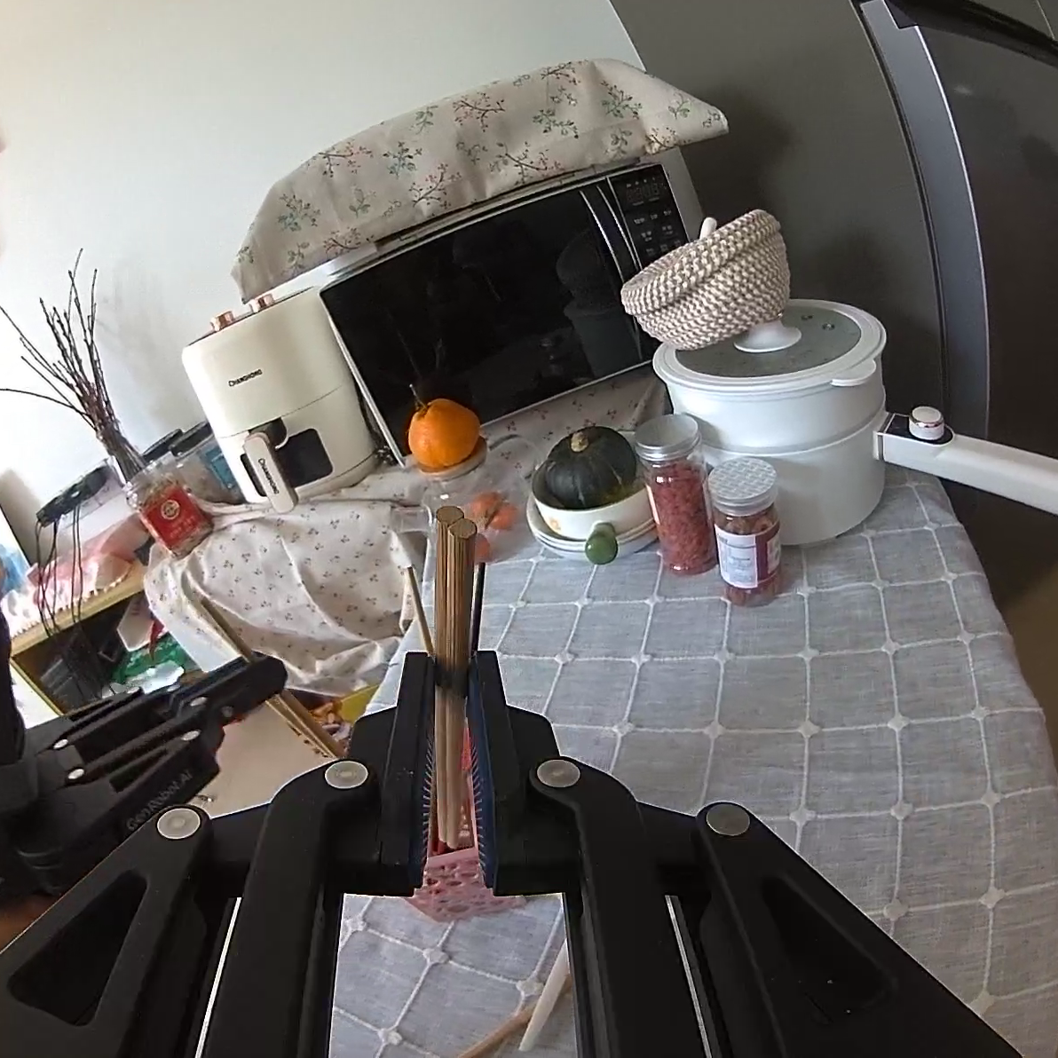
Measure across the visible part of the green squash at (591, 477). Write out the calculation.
True size ~ 8.2 cm
Opposite edges: (578, 431), (599, 506)
Apparent size = sqrt((599 - 578)**2 + (506 - 431)**2) = 78 px
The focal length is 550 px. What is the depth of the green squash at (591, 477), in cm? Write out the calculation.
Distance from the camera = focal length * true size / apparent size = 550 * 8.2 / 78 = 57.8 cm
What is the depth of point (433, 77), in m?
0.697
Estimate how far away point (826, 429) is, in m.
0.363
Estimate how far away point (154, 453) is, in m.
0.883
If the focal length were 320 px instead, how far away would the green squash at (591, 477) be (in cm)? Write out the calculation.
Distance from the camera = focal length * true size / apparent size = 320 * 8.2 / 78 = 33.6 cm
